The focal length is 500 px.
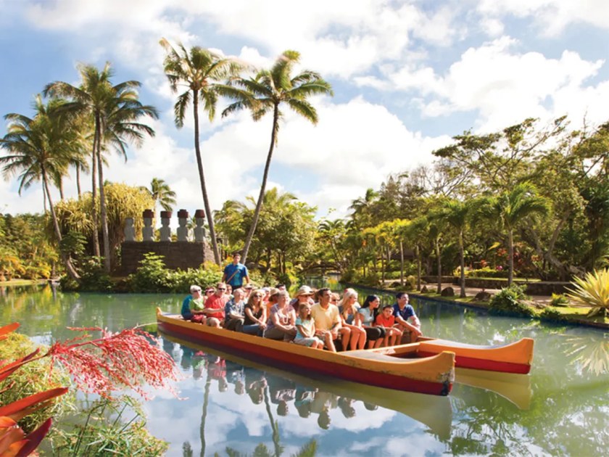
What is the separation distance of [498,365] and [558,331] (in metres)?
6.11

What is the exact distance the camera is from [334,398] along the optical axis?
6629mm

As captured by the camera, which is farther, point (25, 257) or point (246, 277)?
point (25, 257)

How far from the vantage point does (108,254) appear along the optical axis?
25.0m

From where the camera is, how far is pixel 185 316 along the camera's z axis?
11102 mm

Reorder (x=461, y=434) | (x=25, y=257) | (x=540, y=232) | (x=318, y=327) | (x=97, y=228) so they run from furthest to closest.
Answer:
(x=25, y=257), (x=97, y=228), (x=540, y=232), (x=318, y=327), (x=461, y=434)

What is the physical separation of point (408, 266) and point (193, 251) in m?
14.5

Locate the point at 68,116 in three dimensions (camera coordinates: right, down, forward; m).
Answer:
(-11.04, -5.24, 23.45)

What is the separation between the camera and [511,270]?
56.4 ft

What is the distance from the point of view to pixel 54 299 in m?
20.9

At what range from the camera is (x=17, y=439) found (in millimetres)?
1837

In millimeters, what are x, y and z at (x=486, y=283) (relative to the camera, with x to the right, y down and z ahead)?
(9294, 2827, 25562)

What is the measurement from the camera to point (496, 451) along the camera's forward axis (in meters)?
4.96

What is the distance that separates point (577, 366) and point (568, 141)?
14.6 meters

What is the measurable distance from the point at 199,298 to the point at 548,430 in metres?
7.59

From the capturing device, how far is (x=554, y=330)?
12.7 m

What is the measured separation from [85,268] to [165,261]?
4171 mm

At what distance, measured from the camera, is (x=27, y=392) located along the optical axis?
3904mm

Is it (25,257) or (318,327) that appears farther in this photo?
(25,257)

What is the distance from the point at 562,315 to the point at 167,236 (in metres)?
18.3

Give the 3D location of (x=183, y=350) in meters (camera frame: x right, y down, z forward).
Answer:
(-2.40, 2.42, 9.92)

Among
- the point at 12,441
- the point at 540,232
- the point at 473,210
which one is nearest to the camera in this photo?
the point at 12,441

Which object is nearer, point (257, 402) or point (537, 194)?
point (257, 402)
